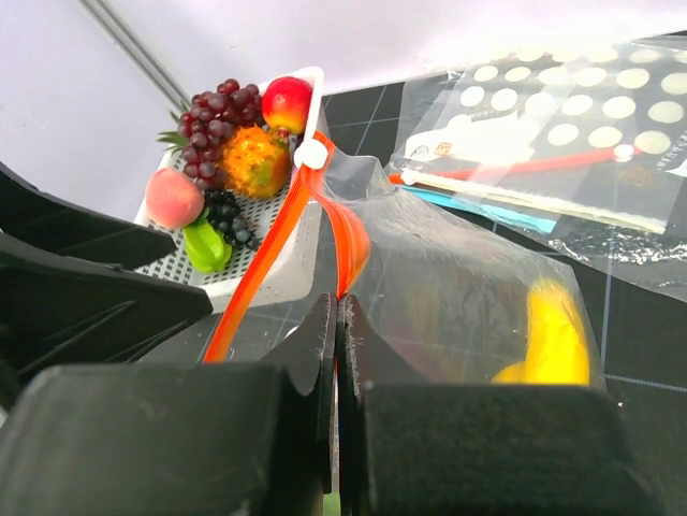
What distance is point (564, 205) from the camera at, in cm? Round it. Estimated at 40 centimeters.
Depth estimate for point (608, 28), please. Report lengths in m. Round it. Somewhere near 0.50 meters.
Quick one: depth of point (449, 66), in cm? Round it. Point (449, 66) sits about 58 centimeters away.
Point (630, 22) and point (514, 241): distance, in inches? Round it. They're about 13 inches apart.
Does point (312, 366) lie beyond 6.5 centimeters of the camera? yes
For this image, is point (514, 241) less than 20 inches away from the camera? yes
